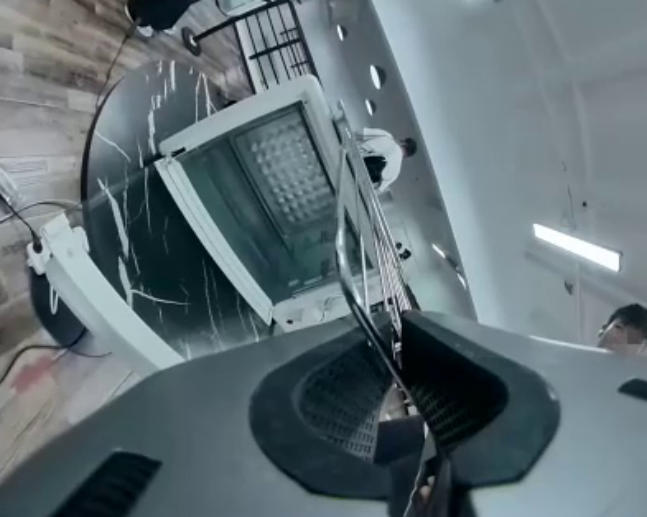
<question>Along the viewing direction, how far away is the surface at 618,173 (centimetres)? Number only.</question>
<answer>136.9</answer>
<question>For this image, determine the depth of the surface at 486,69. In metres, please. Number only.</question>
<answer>2.359</answer>
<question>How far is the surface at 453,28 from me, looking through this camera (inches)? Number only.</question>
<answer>88.5</answer>
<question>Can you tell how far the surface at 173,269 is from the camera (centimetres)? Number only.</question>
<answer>33.6</answer>
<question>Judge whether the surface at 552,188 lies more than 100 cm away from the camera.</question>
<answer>yep</answer>
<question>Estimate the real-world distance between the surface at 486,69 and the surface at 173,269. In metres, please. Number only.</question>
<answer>4.165</answer>
